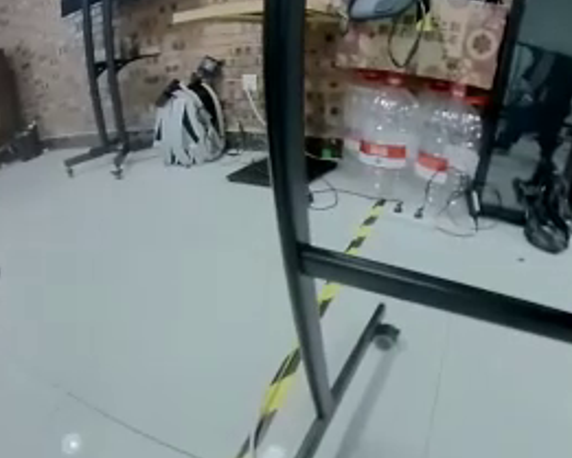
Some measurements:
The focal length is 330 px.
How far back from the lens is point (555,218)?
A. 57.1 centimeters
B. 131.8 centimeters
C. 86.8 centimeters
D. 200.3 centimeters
C
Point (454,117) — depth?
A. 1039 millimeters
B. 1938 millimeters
A
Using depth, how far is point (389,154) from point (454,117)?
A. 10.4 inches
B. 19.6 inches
A
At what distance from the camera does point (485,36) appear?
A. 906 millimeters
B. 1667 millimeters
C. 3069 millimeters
A
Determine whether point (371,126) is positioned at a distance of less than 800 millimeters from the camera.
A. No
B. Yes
A
